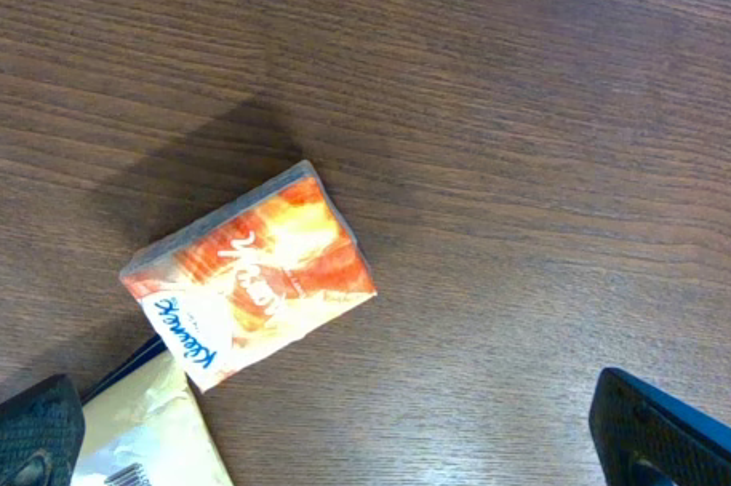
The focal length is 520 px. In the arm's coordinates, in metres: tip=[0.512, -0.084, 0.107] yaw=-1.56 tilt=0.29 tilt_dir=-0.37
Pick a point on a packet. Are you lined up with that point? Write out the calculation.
Packet: at (259, 272)
Where the gripper would land: (310, 271)
Gap right in the picture ≈ -0.016 m
Gap up in the picture ≈ 0.000 m
Picture right, in the arm's axes = (cos(yaw), sin(yaw)) = (cos(-1.56), sin(-1.56)) = (0.011, -1.000)
Picture up, in the arm's axes = (-sin(yaw), cos(yaw)) = (1.000, 0.011)
Move = gap right * picture right + gap up * picture up = -0.016 * (0.011, -1.000) + 0.000 * (1.000, 0.011) = (0.000, 0.016) m
Goal = tip + move = (0.512, -0.084) + (0.000, 0.016) = (0.512, -0.068) m
Distance to move = sqrt(0.000^2 + 0.016^2) = 0.016 m
Lined up (within 0.02 m)? 0.016 < 0.02, so yes
